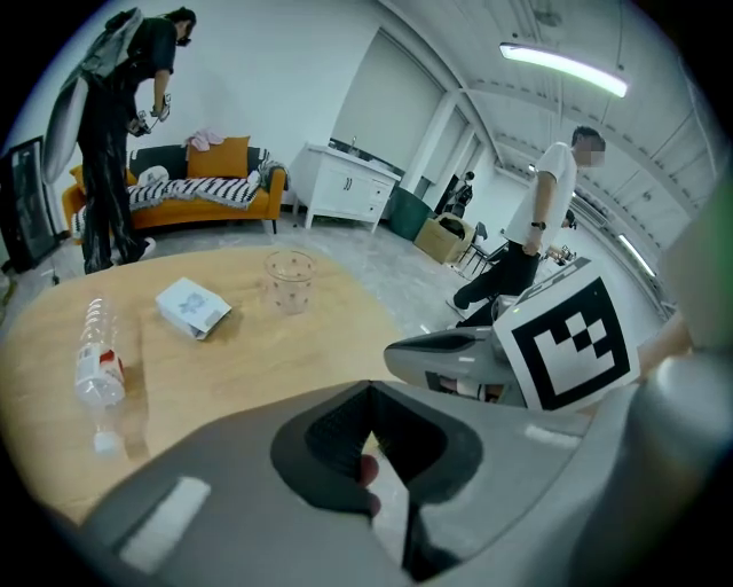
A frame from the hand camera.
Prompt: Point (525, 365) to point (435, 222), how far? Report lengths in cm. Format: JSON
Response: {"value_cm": 264.1}

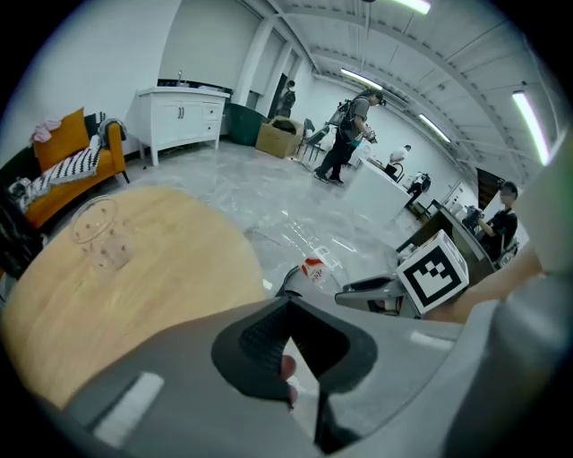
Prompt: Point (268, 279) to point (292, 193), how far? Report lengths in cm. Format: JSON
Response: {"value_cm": 98.9}

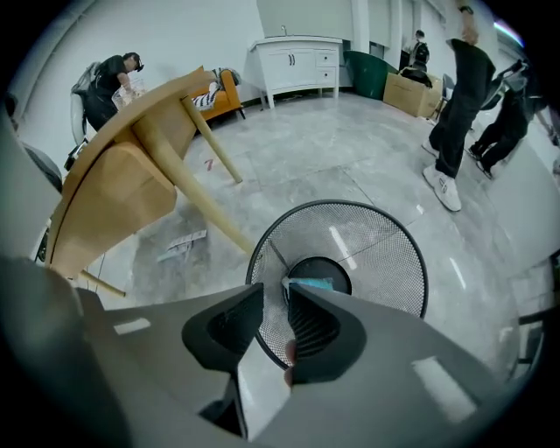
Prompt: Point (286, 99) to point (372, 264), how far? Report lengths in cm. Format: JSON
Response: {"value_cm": 218.2}

